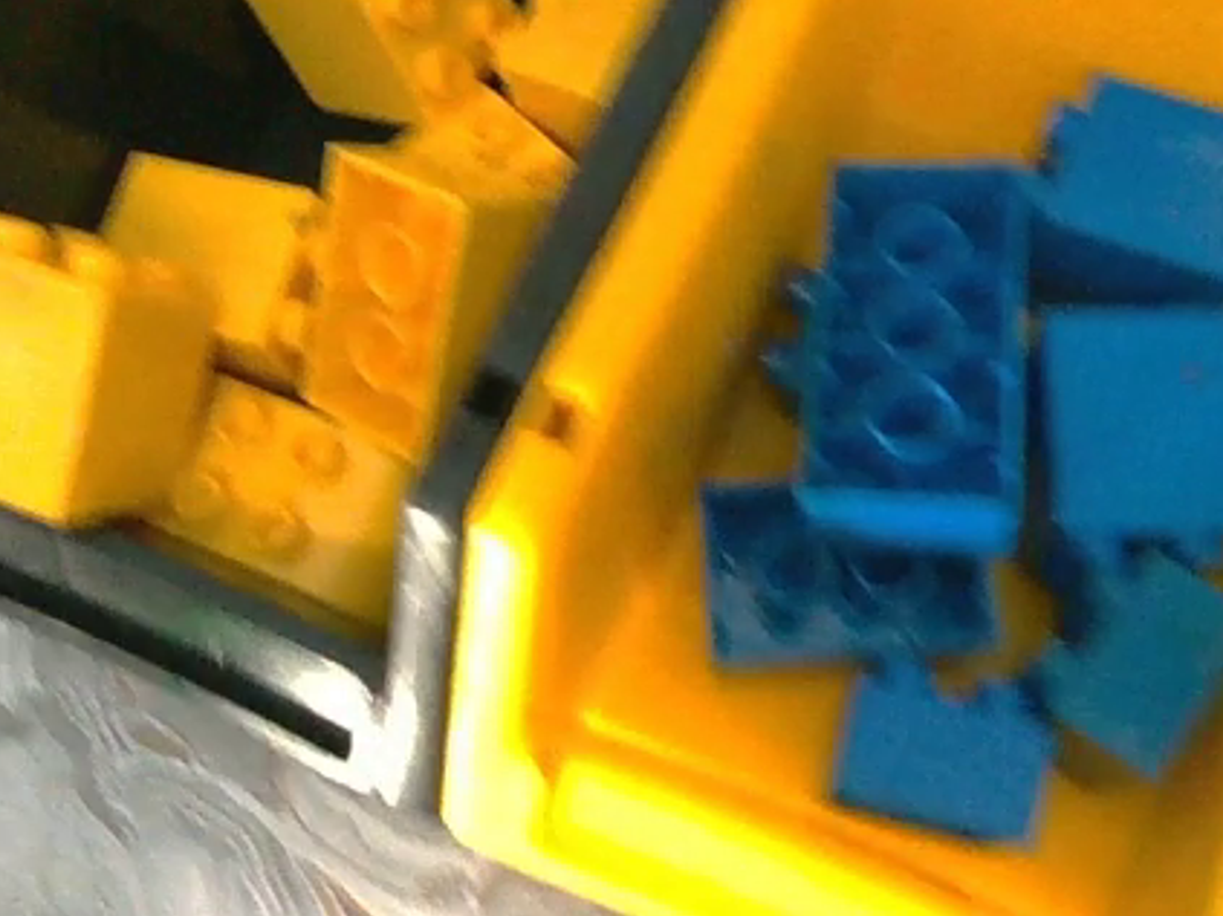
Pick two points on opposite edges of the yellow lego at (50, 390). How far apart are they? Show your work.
Physical span ≈ 4.5 cm
Edge pixels: (23, 512), (86, 236)
Apparent span = sqrt((86 - 23)^2 + (512 - 236)^2) = 283 px
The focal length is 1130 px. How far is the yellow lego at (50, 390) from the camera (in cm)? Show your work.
Depth = focal length * physical span / apparent span = 1130 * 4.5 / 283 = 18.0 cm
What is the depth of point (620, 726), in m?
0.20
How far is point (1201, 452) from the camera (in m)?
0.18
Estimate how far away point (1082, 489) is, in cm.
18.2
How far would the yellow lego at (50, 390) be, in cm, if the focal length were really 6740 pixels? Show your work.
Depth = focal length * physical span / apparent span = 6740 * 4.5 / 283 = 107.2 cm
